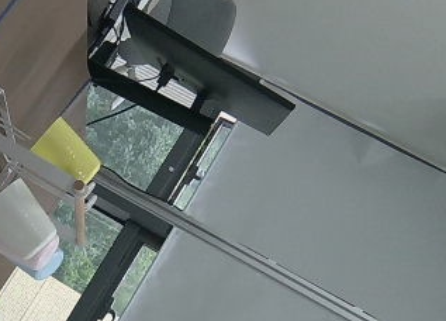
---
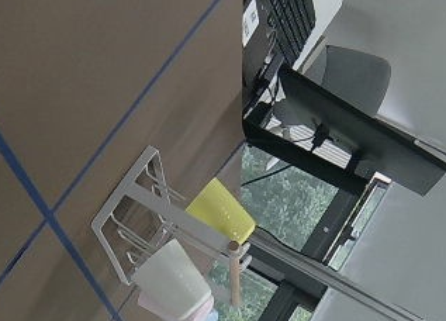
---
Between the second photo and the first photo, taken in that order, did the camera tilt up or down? down
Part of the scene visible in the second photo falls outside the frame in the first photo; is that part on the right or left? left
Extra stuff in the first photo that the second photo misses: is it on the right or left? right
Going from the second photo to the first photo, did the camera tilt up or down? down
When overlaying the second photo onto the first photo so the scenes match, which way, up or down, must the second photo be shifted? up
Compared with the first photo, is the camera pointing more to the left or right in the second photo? left
